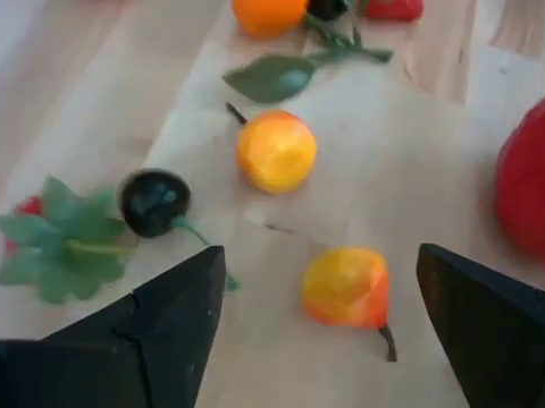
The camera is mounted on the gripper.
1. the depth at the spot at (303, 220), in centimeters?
15.1 centimeters
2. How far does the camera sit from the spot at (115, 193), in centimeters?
14.9 centimeters
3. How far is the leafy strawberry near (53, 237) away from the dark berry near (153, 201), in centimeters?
3.1 centimeters
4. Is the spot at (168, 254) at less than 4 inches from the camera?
nope
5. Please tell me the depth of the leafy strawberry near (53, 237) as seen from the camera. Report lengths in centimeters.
11.6 centimeters
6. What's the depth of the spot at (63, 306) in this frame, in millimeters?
133 millimeters
